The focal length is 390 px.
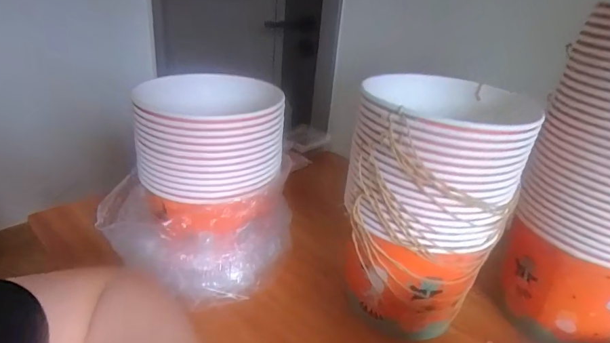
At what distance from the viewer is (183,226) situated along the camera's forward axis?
15.13 inches

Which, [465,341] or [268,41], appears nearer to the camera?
[465,341]

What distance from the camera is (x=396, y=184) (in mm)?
346

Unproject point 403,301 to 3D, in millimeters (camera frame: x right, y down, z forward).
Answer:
(101, 134, 404)

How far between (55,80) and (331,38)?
600mm

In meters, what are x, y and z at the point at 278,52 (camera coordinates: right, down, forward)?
(-0.054, -0.249, 0.805)

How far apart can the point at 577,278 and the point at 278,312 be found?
31.1 cm

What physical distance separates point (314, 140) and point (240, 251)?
0.449 m

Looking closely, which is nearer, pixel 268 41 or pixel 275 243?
pixel 275 243

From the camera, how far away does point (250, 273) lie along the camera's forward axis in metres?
0.446

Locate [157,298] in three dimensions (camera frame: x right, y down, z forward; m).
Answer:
(-0.133, 0.114, 0.354)

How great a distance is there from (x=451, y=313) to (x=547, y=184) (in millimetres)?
166

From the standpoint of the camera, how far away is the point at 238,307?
0.445m

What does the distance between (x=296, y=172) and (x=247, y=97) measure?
11.29 inches

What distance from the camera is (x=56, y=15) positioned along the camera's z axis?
2.043 ft

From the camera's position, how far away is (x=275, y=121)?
15.97 inches

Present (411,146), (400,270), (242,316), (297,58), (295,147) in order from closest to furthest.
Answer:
1. (411,146)
2. (400,270)
3. (242,316)
4. (295,147)
5. (297,58)

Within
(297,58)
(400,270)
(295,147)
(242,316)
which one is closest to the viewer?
(400,270)

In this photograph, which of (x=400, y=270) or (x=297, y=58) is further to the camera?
(x=297, y=58)

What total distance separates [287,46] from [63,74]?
1.707 ft

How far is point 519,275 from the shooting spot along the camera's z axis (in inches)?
17.16

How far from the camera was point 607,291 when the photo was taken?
375 mm

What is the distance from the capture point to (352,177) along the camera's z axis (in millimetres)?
392
